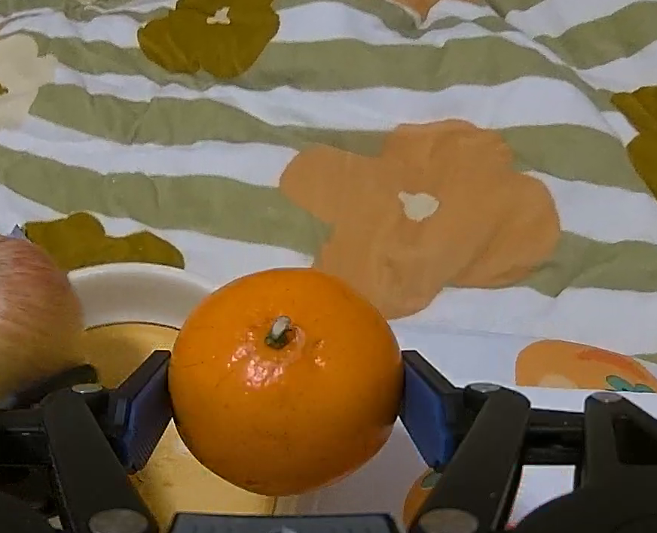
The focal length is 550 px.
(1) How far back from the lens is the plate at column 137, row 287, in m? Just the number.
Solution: 0.270
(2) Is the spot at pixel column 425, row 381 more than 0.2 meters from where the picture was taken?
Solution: No
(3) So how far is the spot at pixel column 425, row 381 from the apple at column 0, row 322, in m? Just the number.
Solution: 0.148
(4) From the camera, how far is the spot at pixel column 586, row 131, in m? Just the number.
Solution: 0.558
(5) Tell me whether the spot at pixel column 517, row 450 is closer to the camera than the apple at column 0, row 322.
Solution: Yes
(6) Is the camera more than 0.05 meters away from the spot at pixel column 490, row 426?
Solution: Yes
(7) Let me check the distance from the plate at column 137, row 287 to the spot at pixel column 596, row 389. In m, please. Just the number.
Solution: 0.236
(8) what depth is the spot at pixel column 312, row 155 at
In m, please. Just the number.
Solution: 0.610
